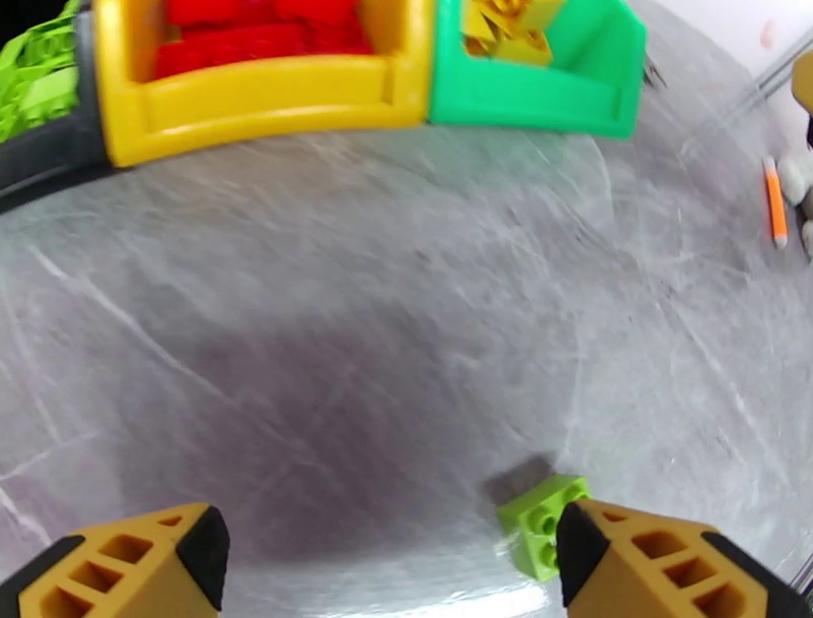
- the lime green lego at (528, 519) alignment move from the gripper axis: right by 4.5 centimeters, then down by 3.9 centimeters
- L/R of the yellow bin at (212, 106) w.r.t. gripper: left
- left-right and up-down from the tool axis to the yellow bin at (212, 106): left by 6.4 centimeters, then up by 9.3 centimeters
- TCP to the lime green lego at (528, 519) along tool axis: 2.7 centimeters
